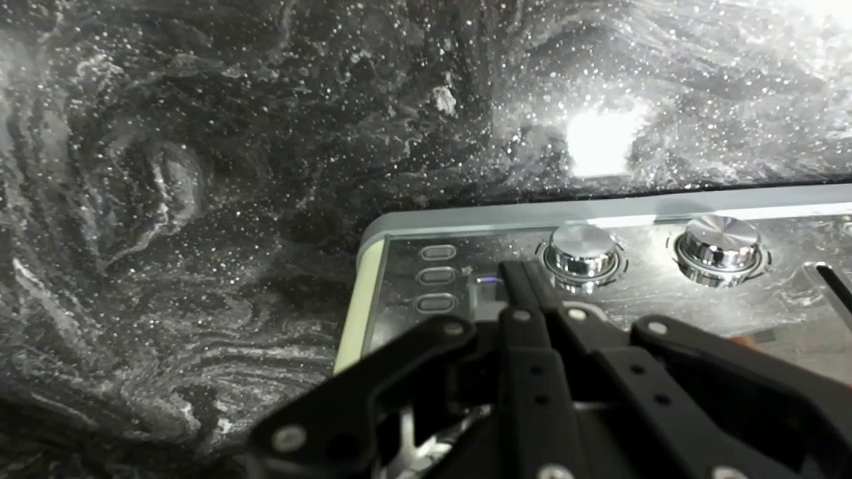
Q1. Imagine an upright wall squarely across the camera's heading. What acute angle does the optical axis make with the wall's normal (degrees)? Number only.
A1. 56

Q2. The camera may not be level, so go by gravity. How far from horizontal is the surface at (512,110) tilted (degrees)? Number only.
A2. 0

